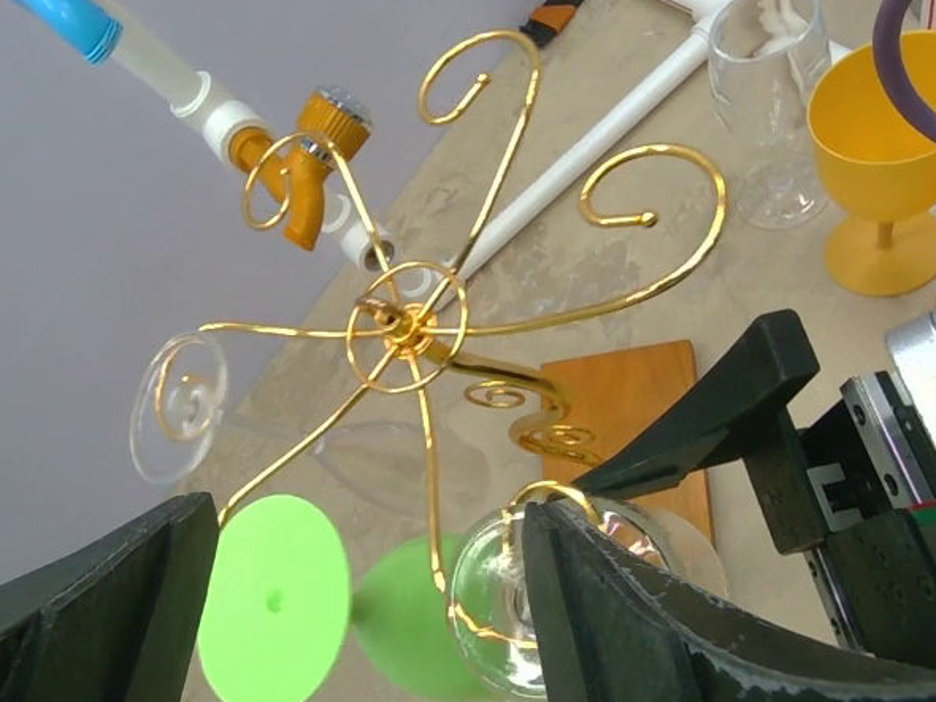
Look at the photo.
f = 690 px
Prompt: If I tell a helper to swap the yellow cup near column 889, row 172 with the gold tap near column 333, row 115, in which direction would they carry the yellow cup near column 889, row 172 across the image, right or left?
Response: Left.

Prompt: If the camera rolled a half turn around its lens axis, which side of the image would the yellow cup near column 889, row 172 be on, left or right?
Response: Left.

